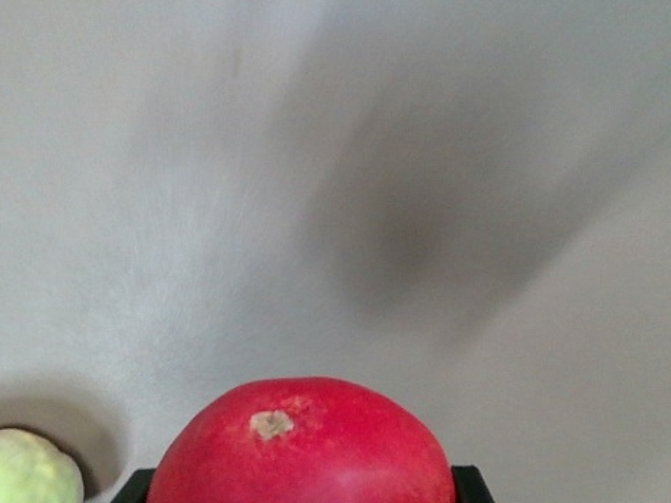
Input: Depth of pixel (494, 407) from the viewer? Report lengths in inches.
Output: 9.1 inches
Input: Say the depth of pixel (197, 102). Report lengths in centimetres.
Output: 18.8 centimetres
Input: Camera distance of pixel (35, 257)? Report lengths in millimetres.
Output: 217 millimetres
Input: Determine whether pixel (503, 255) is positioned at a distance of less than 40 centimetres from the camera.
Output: yes
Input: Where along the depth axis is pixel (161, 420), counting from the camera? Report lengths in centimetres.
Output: 24.7 centimetres
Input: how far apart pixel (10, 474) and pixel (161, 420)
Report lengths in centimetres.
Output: 6.4 centimetres
